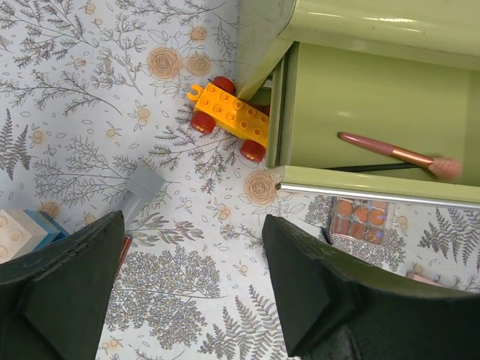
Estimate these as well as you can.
the drawer at 432,108 from gripper fingertips (millimetres) = 301
the flowered table cover at 58,108 offset left or right (millimetres) = left: 150
the orange toy car at 222,112 side-to-side offset (millimetres) = right: 30
